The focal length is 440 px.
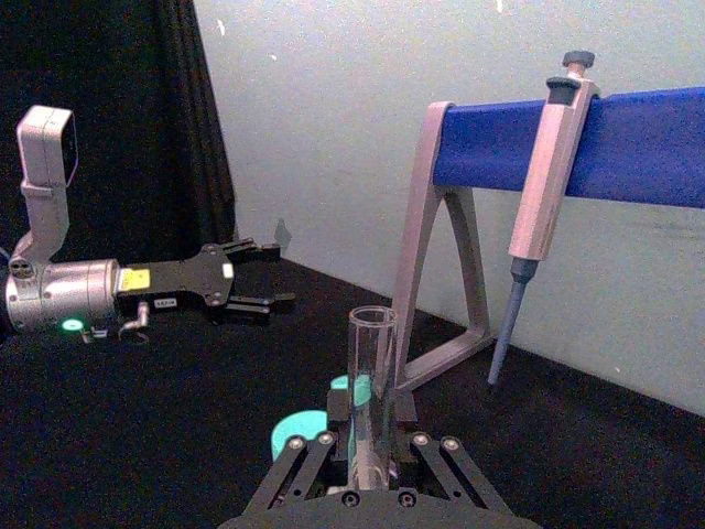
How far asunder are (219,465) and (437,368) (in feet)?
0.754

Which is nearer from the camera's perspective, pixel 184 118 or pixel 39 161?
pixel 39 161

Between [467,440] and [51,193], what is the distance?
14.45 inches

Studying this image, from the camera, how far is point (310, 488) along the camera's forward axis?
4.52 inches

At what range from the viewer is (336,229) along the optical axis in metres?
0.739

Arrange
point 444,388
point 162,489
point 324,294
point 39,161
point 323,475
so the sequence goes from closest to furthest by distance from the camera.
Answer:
point 323,475 → point 39,161 → point 162,489 → point 444,388 → point 324,294

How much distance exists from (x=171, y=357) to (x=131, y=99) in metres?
0.620

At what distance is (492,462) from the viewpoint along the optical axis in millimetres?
339

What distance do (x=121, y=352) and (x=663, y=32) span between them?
638 millimetres

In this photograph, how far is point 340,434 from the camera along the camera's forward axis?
0.140 metres

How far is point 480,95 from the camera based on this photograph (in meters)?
0.468

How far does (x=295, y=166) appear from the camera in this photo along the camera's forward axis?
2.566 feet

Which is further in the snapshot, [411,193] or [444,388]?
[444,388]

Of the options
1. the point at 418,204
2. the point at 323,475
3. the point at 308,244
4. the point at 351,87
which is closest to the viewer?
the point at 323,475

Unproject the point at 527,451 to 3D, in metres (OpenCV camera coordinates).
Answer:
(0.143, 0.150, 0.347)

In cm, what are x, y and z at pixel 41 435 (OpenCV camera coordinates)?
(-28.4, 15.8, 39.6)

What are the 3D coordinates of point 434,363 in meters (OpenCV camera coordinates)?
(0.090, 0.104, 0.459)

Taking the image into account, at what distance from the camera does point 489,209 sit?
49.4 centimetres

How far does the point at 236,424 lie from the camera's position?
1.299ft

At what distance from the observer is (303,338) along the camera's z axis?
0.553 metres

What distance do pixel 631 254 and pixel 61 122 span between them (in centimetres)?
46.3

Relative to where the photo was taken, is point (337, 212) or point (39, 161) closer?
point (39, 161)

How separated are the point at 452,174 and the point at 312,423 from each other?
248 millimetres
